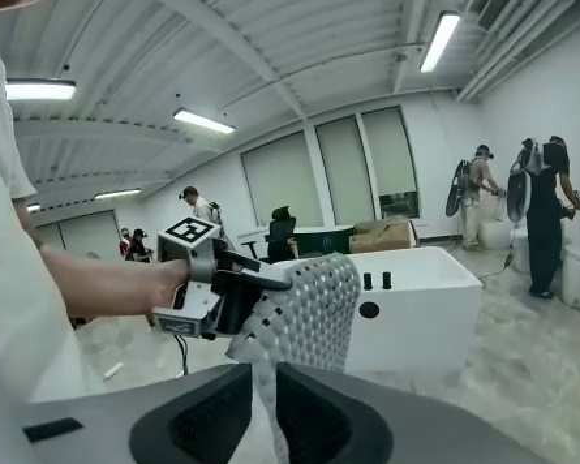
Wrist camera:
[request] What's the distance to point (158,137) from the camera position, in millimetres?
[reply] Its depth is about 2618 millimetres.
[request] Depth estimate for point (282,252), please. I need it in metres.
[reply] Its depth is about 2.585 metres.
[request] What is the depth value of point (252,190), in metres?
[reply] About 4.389 metres.
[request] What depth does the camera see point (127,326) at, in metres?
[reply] I'd say 2.088 metres.
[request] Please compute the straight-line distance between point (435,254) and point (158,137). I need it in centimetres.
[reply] About 371.6 centimetres.
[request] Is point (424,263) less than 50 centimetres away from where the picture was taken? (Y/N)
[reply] N
